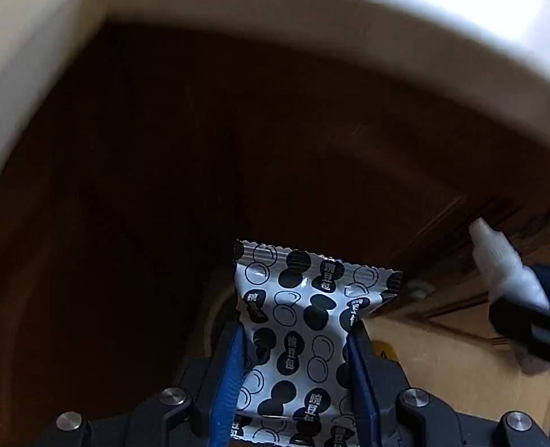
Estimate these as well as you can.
Input: How far from the camera would you say the point at (x=517, y=12) is, in millimetres?
Output: It's 133 millimetres away.
Input: How far from the camera would you say the point at (x=210, y=132) is, in millimetres?
Output: It's 294 millimetres away.
Input: How far from the camera would you say the point at (x=423, y=325) is, in millimetres?
Output: It's 778 millimetres away.
